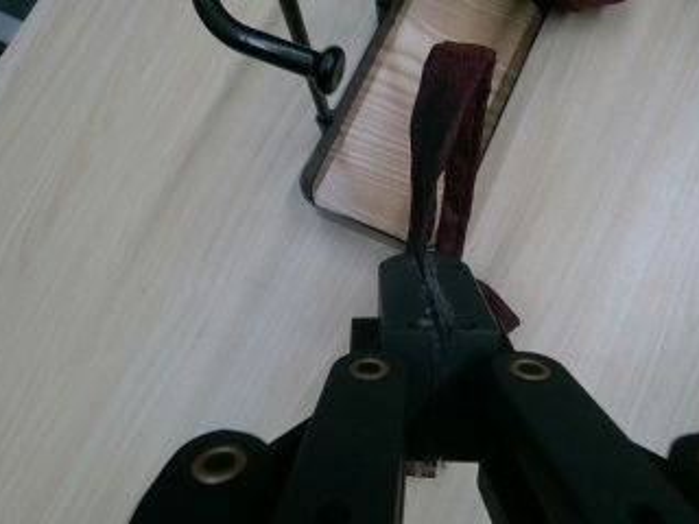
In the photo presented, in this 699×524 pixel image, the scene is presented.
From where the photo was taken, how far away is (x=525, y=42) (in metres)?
0.314

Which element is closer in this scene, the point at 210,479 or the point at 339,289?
the point at 210,479

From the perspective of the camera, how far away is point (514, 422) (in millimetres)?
63

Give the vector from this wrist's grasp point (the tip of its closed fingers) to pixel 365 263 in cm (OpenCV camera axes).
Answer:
(-0.6, -0.7, 19.6)

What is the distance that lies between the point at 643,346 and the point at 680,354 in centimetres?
2.2

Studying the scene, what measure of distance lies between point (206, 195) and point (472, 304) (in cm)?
28.0

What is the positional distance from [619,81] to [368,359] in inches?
12.75

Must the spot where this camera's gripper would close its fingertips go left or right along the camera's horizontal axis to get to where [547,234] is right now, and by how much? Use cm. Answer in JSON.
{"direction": "right", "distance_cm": 11.0}

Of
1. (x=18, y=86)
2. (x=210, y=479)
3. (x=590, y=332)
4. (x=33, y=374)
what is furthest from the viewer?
(x=18, y=86)

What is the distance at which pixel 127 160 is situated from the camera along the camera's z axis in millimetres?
348

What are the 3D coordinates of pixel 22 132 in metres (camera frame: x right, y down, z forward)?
(-0.242, -0.097, 0.365)

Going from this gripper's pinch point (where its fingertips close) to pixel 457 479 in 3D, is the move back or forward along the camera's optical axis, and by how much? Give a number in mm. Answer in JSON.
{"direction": "forward", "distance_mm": 163}

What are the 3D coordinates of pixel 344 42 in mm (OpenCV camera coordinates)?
(-4, -158, 342)

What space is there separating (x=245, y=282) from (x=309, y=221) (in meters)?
0.058

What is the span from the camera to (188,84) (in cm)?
35.2

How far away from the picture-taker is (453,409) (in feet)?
0.267

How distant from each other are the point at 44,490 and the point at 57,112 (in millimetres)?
263

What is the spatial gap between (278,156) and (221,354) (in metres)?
0.139

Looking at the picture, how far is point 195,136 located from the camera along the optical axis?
1.128ft

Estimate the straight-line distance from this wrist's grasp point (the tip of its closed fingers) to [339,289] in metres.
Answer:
0.197

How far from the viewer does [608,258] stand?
28.7cm

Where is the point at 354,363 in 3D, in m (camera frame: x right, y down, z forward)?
(0.001, 0.016, 0.074)

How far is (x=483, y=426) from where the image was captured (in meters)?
0.079

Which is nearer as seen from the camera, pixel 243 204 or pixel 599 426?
pixel 599 426

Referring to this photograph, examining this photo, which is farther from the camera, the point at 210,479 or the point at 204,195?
the point at 204,195

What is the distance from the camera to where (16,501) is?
1.031 ft

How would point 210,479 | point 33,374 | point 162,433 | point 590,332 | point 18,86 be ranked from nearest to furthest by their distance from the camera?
point 210,479 < point 590,332 < point 162,433 < point 33,374 < point 18,86
